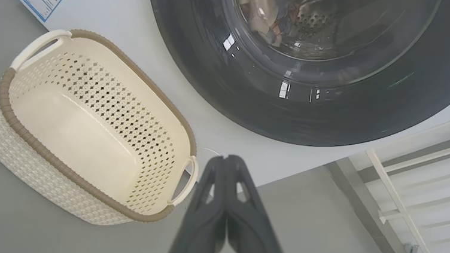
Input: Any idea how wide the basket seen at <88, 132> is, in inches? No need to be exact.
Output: 11 in
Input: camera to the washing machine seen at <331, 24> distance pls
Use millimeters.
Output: 453 mm
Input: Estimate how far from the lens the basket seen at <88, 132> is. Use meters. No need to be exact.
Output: 0.52 m
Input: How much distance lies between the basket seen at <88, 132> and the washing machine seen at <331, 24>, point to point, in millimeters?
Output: 451 mm
